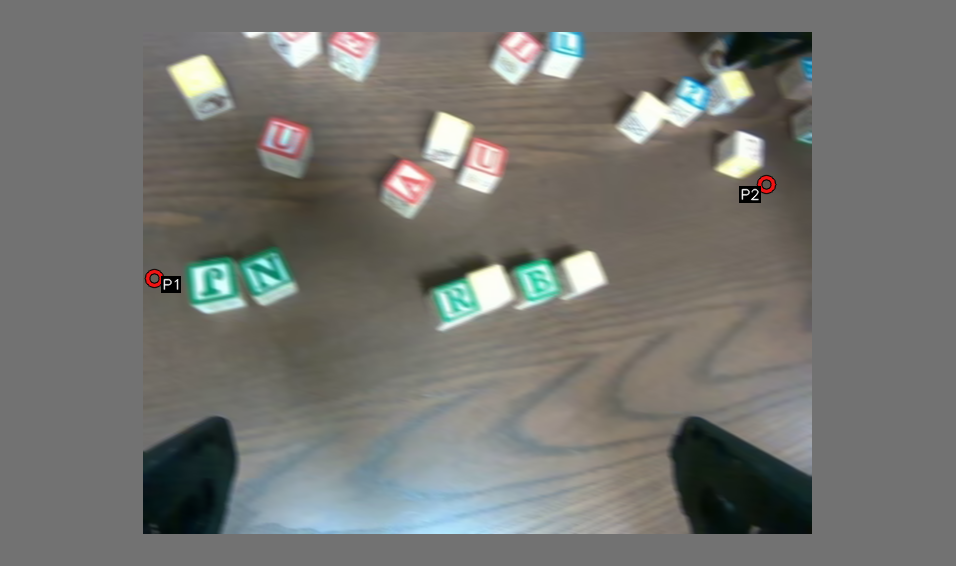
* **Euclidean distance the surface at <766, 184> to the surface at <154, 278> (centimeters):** 58
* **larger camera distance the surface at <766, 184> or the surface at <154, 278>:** surface at <766, 184>
